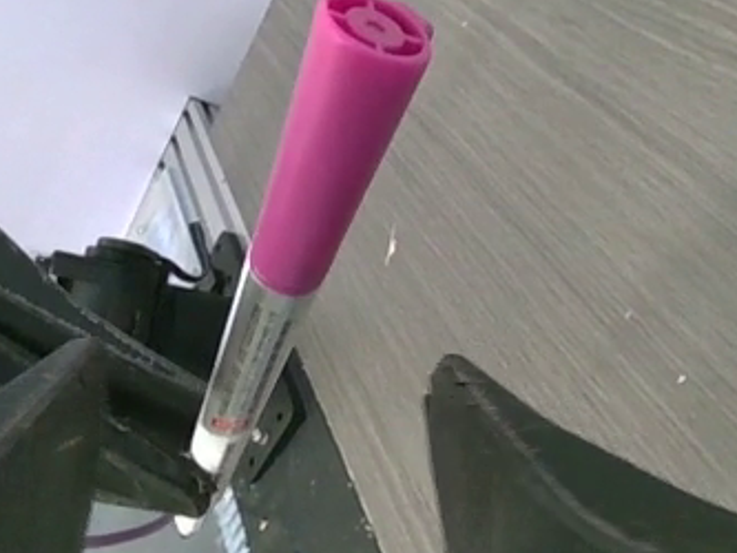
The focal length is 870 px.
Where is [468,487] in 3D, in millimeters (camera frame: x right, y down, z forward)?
(13, 28, 116)

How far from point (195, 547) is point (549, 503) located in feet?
1.795

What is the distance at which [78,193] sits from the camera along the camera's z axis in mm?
821

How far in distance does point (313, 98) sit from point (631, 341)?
274 millimetres

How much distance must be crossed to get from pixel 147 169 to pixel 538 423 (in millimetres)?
771

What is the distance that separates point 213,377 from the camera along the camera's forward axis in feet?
0.468

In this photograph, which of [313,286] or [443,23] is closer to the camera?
[313,286]

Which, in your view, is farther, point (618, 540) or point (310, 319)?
point (310, 319)

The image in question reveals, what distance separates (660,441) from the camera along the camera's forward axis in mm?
316

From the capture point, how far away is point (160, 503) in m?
0.172

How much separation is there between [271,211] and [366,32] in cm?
2.9

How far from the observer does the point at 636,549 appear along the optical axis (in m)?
0.066

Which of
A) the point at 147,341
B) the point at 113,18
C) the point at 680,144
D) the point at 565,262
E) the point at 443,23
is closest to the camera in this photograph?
the point at 680,144

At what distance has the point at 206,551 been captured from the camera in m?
0.574

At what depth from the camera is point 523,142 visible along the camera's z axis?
409mm

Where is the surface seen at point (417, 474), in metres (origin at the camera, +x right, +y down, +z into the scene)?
(0.022, 0.094, 0.420)

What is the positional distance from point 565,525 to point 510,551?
0.062 ft

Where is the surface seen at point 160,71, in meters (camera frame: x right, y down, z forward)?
(-0.190, -0.187, 0.773)

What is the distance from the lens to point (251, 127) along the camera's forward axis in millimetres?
676

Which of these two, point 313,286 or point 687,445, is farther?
point 687,445

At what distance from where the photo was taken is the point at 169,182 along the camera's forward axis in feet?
2.602

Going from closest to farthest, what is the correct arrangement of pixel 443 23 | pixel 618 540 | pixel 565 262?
1. pixel 618 540
2. pixel 565 262
3. pixel 443 23

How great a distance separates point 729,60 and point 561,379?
0.445 ft
